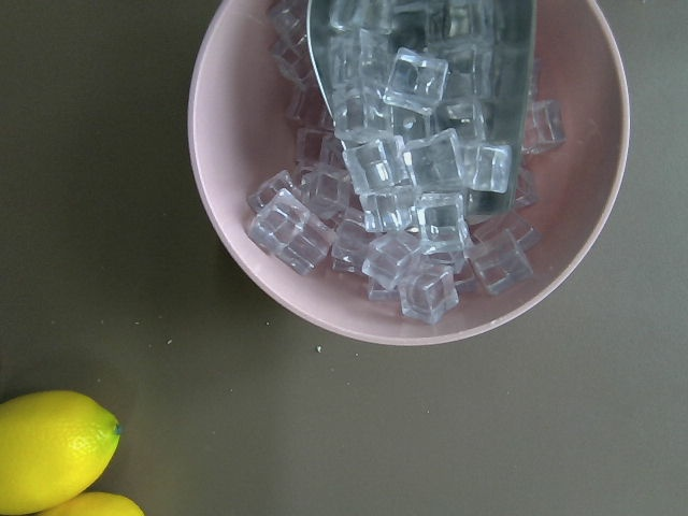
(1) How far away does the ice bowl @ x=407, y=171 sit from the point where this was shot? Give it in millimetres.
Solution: 237
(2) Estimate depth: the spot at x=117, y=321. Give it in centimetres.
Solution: 33.1
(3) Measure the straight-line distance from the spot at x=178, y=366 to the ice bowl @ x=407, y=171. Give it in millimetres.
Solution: 206
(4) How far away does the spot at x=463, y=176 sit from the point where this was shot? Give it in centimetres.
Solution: 23.4
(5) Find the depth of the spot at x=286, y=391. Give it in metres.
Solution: 0.335
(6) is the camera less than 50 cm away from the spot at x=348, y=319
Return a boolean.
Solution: true
